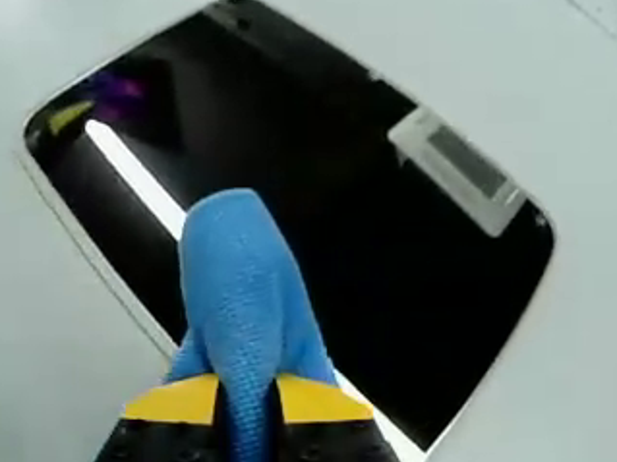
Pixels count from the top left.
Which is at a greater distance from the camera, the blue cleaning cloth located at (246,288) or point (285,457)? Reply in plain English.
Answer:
Checking the blue cleaning cloth located at (246,288) against point (285,457), the farther from the camera turns out to be the blue cleaning cloth located at (246,288).
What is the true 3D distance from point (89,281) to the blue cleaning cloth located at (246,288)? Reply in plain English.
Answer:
The vector from point (89,281) to the blue cleaning cloth located at (246,288) has a length of 6.8 cm.
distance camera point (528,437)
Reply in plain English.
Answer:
Looking through the camera, point (528,437) is about 14.0 cm away.
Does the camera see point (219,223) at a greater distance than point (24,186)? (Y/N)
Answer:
N
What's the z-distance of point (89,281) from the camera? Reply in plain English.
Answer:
The z-distance from the camera to point (89,281) is 13.9 cm.
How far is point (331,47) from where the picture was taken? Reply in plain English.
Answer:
Point (331,47) sits 20.8 cm from the camera.
